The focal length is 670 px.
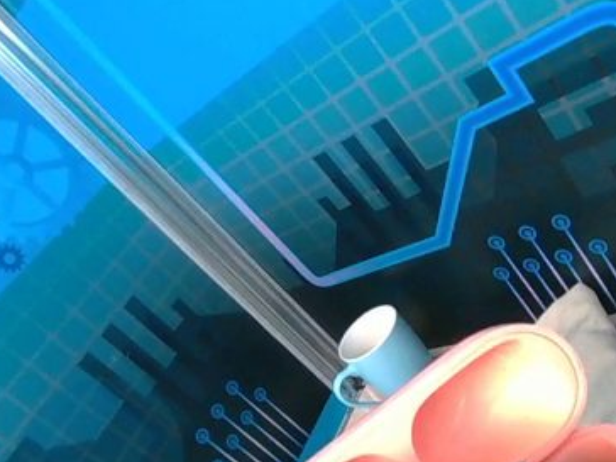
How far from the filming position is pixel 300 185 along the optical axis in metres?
0.75

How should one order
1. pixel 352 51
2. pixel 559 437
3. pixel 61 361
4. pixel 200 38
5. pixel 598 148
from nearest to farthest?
pixel 559 437
pixel 598 148
pixel 352 51
pixel 200 38
pixel 61 361

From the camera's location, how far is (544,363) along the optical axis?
98mm

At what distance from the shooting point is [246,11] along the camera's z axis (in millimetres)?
628

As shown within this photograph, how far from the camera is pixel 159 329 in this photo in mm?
804

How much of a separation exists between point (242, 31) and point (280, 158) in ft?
0.47

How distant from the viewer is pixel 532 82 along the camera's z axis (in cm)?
54.0

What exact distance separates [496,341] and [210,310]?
778mm

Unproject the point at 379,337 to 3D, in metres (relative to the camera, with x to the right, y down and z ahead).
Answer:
(0.084, 0.124, 0.759)

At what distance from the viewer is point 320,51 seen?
2.030 feet

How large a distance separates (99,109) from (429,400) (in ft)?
2.53

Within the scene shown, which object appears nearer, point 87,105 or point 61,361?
point 61,361

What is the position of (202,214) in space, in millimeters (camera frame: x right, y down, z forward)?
(-131, -20, 849)

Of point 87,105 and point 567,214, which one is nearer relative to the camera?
point 567,214

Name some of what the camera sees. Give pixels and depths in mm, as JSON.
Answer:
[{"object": "open case", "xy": [518, 401], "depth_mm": 100}]

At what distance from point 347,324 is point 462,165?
33.0 centimetres

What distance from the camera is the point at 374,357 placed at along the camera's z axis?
712 millimetres

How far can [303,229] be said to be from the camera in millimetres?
794
